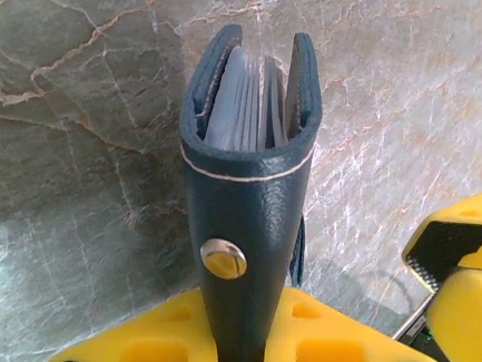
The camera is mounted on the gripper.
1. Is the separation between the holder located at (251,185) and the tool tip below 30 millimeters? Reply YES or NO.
NO.
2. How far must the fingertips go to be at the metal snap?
About 40 millimeters.
